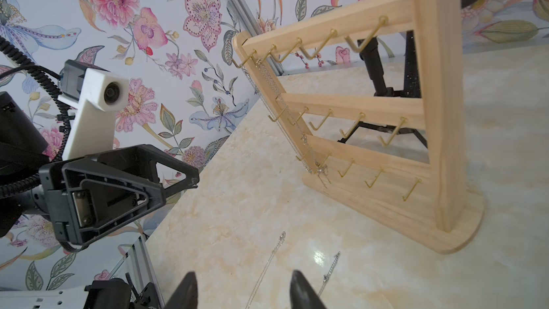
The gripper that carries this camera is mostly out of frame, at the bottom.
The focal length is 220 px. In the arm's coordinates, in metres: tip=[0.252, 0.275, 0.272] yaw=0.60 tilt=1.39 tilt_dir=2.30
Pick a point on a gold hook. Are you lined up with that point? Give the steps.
Gold hook: pixel (382, 22)
Where the gripper would land, going straight down: below the picture
Gap right in the picture ≈ 0.116 m
Gap up in the picture ≈ 0.125 m
Picture right, in the arm's axes = (cos(yaw), sin(yaw)) = (cos(0.60), sin(0.60)) = (0.825, 0.565)
Picture up, in the arm's axes = (-sin(yaw), cos(yaw)) = (-0.565, 0.825)
Move = gap right × picture right + gap up × picture up = 0.116 × (0.825, 0.565) + 0.125 × (-0.565, 0.825) = (0.025, 0.169) m
Goal = tip + move = (0.252, 0.275) + (0.025, 0.169) = (0.277, 0.444) m
Distance to move = √(0.025² + 0.169²) = 0.171 m
Lined up (within 0.02 m)? 0.171 ≥ 0.02, so no
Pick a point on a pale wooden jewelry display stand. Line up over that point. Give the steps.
Pale wooden jewelry display stand: pixel (415, 196)
Where the gripper would land, going straight down: below the picture
Gap right in the picture ≈ 0.120 m
Gap up in the picture ≈ 0.168 m
Picture right, in the arm's axes = (cos(yaw), sin(yaw)) = (cos(0.60), sin(0.60)) = (0.825, 0.565)
Picture up, in the arm's axes = (-sin(yaw), cos(yaw)) = (-0.565, 0.825)
Move = gap right × picture right + gap up × picture up = 0.120 × (0.825, 0.565) + 0.168 × (-0.565, 0.825) = (0.004, 0.206) m
Goal = tip + move = (0.252, 0.275) + (0.004, 0.206) = (0.256, 0.481) m
Distance to move = √(0.004² + 0.206²) = 0.206 m
Lined up to begin with (within 0.02 m)? 0.206 ≥ 0.02, so no
